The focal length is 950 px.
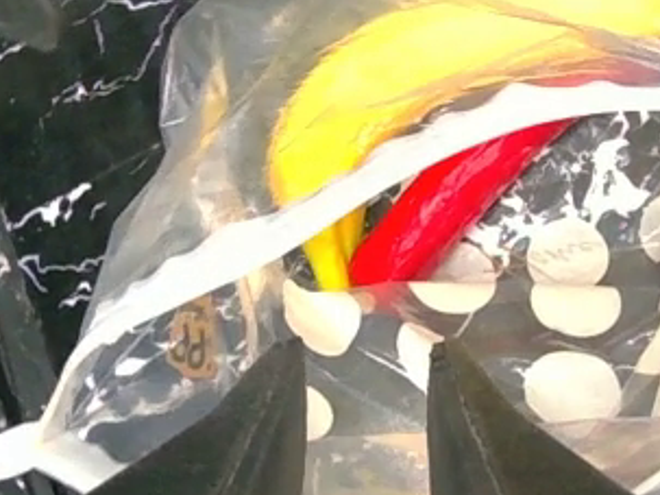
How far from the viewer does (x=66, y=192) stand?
0.42 m

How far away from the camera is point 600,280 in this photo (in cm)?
33.5

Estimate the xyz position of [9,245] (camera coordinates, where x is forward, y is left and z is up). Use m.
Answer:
(0.427, 0.142, 0.001)

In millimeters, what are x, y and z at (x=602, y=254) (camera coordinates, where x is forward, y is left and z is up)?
(338, -99, -2)

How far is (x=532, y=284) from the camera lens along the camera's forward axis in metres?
0.33

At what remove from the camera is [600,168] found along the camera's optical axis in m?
0.34

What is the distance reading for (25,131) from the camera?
1.409 feet

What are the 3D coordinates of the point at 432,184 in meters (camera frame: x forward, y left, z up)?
(0.334, -0.037, 0.022)

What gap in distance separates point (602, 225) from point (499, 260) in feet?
0.13

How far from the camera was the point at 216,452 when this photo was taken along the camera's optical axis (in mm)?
97

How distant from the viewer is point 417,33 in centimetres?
29.9

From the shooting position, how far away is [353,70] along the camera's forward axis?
308 mm

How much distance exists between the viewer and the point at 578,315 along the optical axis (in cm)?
30.8
